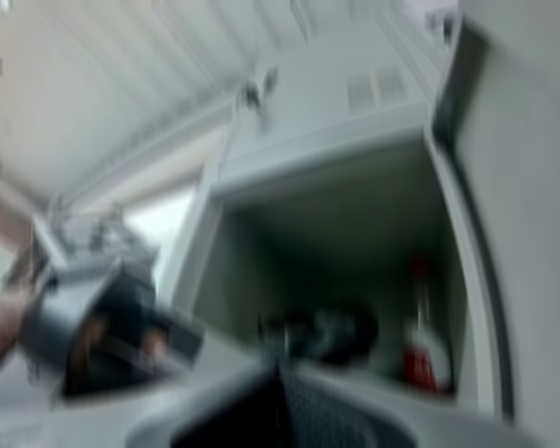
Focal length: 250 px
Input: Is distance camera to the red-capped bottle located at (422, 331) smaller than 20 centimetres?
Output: No
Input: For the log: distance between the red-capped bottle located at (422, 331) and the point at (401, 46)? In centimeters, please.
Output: Approx. 40.8 centimetres
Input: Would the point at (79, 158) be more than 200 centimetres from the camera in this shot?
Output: Yes
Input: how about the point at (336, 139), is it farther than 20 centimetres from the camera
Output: Yes
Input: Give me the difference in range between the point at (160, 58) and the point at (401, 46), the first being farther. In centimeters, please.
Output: Approx. 124.6 centimetres
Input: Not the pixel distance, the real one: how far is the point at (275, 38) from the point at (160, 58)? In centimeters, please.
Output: Approx. 83.3 centimetres
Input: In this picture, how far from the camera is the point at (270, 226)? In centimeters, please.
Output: Approx. 36.7 centimetres
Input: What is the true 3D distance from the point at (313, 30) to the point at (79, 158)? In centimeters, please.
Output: Approx. 275.7 centimetres
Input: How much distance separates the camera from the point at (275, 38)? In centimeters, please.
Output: Approx. 140.9 centimetres
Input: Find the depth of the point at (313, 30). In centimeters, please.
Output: Approx. 133.2 centimetres
